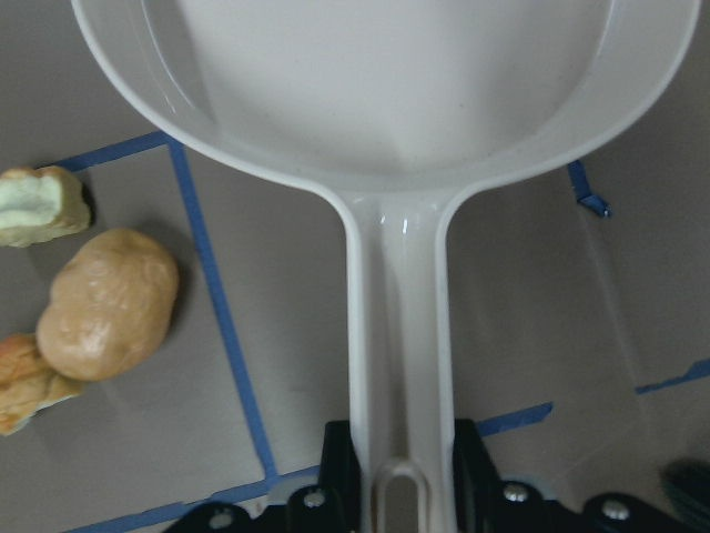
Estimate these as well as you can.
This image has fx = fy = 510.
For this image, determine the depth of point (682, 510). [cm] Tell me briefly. From the lens, point (682, 510) is about 31.5 centimeters away.
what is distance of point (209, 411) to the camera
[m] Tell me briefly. The z-distance from the camera to point (209, 411) is 0.333 meters.
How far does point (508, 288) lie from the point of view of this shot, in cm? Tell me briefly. The range from the camera to point (508, 288) is 32.4 centimeters.
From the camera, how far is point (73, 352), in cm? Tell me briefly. The estimated depth of point (73, 352) from the camera is 28.4 centimeters.
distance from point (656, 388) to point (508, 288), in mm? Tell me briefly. The actual distance between point (656, 388) and point (508, 288) is close to 109 millimeters.
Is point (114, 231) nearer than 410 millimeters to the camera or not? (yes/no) Yes
